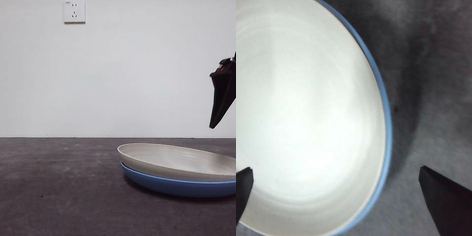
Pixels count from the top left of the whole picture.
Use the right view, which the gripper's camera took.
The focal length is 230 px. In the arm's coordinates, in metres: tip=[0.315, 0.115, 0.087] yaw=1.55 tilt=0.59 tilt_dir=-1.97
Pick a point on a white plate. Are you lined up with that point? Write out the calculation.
White plate: pixel (282, 110)
Going straight down, the gripper lands at: (373, 150)
Offset right in the picture ≈ -0.088 m
Offset up in the picture ≈ 0.023 m
Picture right, in the arm's axes = (cos(yaw), sin(yaw)) = (cos(1.55), sin(1.55)) = (0.021, 1.000)
Picture up, in the arm's axes = (-sin(yaw), cos(yaw)) = (-1.000, 0.021)
Move = offset right × picture right + offset up × picture up = -0.088 × (0.021, 1.000) + 0.023 × (-1.000, 0.021) = (-0.025, -0.088) m
Goal = tip + move = (0.315, 0.115) + (-0.025, -0.088) = (0.290, 0.027) m
Length of the move = √((-0.025)² + (-0.088)²) = 0.091 m
Lined up (within 0.02 m)? 0.091 ≥ 0.02, so no
